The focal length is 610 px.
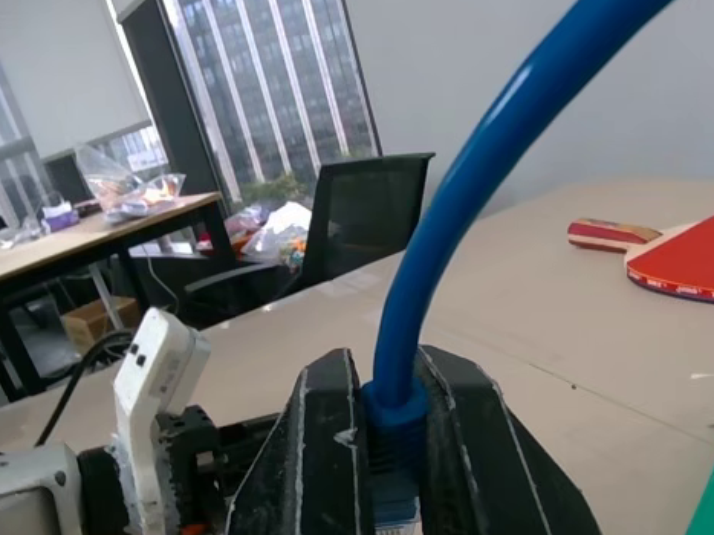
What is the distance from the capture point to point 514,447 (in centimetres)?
6.8

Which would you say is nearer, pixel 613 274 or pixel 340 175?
pixel 613 274

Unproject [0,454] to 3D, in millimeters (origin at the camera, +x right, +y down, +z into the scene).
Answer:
(-169, 89, 271)

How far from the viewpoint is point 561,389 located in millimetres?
366

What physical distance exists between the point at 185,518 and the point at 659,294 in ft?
1.220

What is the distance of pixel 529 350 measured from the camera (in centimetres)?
42.6

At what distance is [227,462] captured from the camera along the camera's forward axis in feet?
0.901

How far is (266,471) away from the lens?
69mm

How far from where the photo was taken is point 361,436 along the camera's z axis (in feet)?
0.227

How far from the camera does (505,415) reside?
0.241ft

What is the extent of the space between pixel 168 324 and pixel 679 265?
394 millimetres

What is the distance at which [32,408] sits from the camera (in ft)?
1.782

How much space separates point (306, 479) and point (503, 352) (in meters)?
0.390

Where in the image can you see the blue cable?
(486,196)

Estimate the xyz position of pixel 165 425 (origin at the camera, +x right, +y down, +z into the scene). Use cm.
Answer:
(-8.7, 7.2, 26.7)

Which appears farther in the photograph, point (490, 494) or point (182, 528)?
point (182, 528)

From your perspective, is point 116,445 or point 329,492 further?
point 116,445

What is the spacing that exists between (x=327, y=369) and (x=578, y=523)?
36 mm
